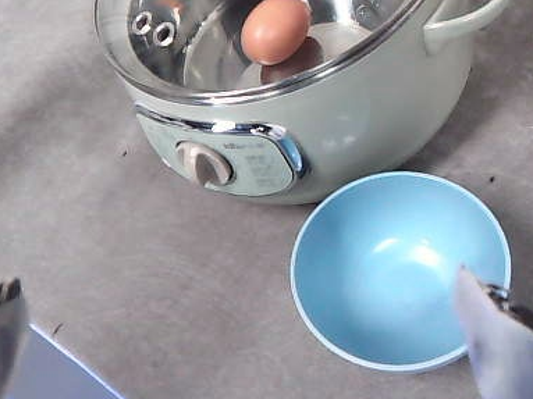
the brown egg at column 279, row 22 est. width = 2.2 inches
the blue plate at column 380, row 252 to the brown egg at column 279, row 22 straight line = 6.8 inches
